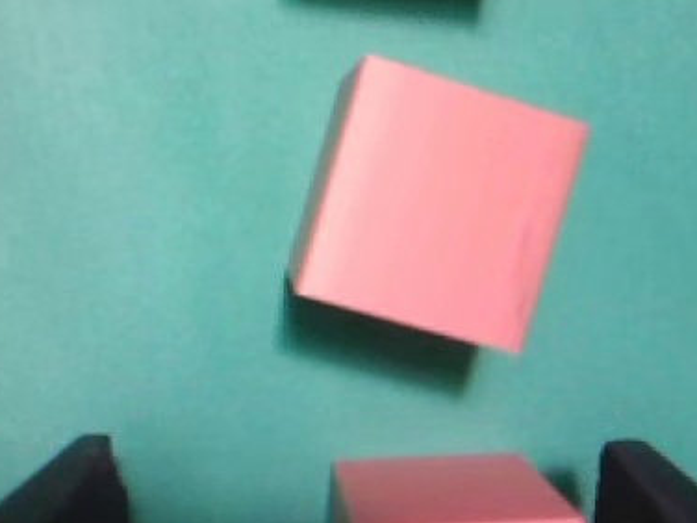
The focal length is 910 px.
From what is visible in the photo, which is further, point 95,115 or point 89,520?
point 95,115

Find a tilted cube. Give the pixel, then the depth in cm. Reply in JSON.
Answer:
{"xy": [438, 199], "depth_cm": 11.5}

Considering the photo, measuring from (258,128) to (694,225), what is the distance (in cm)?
7.2

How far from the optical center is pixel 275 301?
141 millimetres

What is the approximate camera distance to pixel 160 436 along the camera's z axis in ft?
0.462

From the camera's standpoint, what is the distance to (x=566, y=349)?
14.7cm

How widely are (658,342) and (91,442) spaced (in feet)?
0.293

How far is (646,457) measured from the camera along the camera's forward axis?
0.352 ft

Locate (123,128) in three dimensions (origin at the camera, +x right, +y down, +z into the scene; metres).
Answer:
(-0.034, -0.020, 0.136)

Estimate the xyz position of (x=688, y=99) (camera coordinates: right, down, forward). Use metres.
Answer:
(0.055, -0.026, 0.145)

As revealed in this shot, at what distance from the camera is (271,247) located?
14.0cm

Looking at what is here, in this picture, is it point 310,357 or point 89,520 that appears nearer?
point 89,520

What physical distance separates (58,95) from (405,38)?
0.173 feet

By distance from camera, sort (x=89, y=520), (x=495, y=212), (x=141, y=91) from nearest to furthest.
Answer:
(x=89, y=520), (x=495, y=212), (x=141, y=91)

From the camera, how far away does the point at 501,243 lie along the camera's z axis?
4.57 inches

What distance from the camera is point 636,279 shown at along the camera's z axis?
147 mm

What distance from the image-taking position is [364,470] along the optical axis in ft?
0.458

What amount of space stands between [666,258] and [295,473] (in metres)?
0.069
